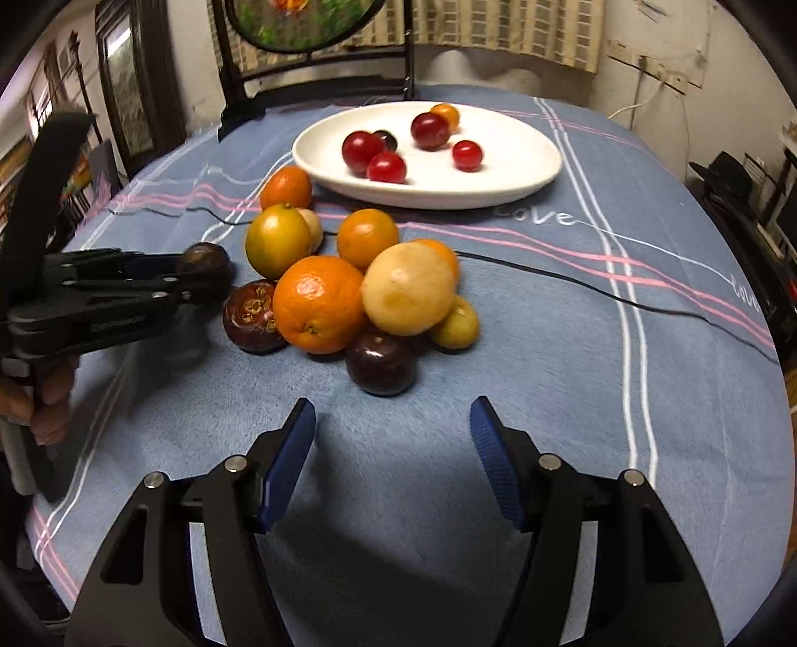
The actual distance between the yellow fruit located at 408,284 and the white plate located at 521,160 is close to 23.6 centimeters.
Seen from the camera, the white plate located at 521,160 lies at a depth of 25.1 centimeters.
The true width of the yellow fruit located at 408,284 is 3.7 centimeters.
